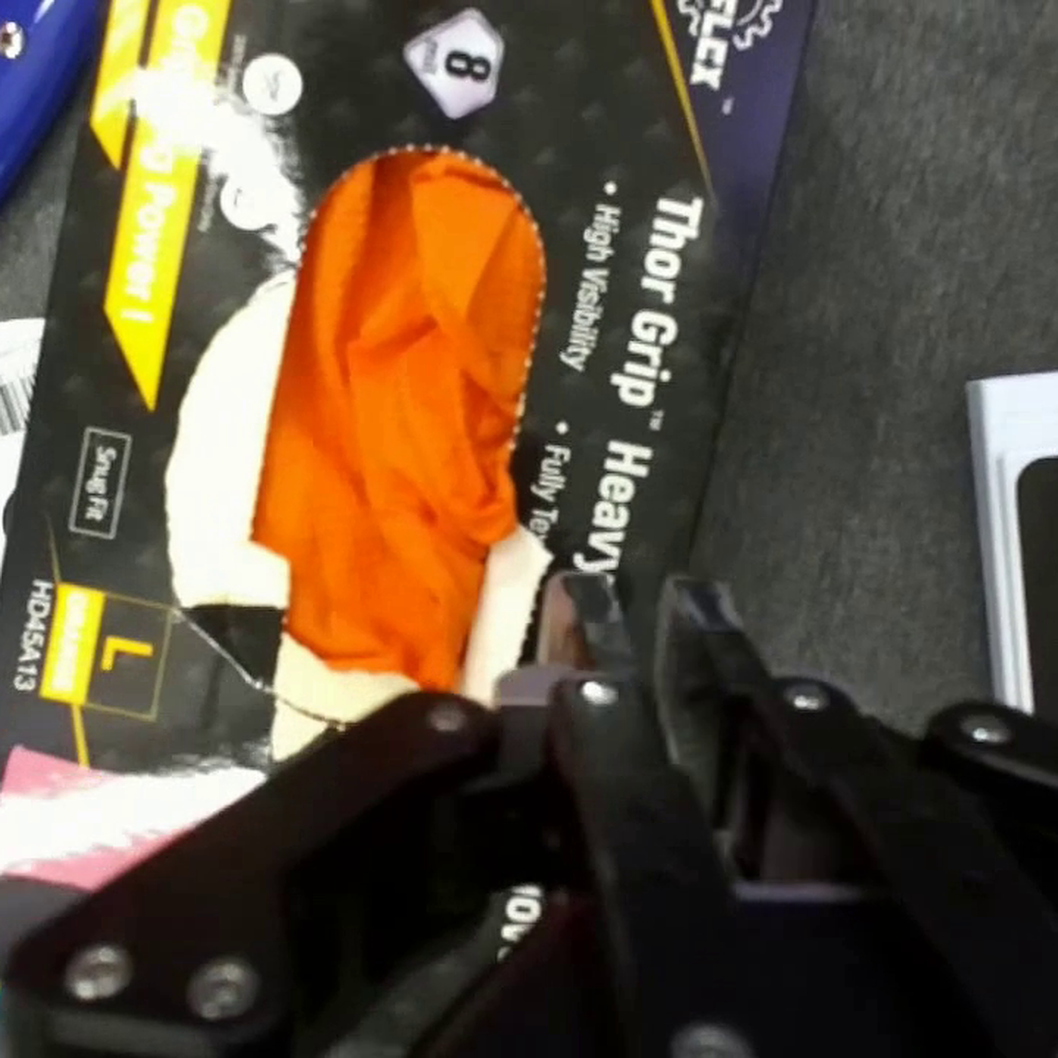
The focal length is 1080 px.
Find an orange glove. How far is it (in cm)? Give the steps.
Pixel: (385, 487)
Edge pixels: (276, 394), (514, 433)
Size in pixels = √((514 - 276)² + (433 - 394)²) = 241 px
Physical size ≈ 4.1 cm
Depth = focal length · physical size / size in pixels = 1080 · 4.1 / 241 = 18.4 cm
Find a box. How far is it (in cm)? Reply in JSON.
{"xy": [620, 97], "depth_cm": 17.7}
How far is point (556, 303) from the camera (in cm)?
18.0
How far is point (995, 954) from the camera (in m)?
0.08
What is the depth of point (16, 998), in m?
0.08
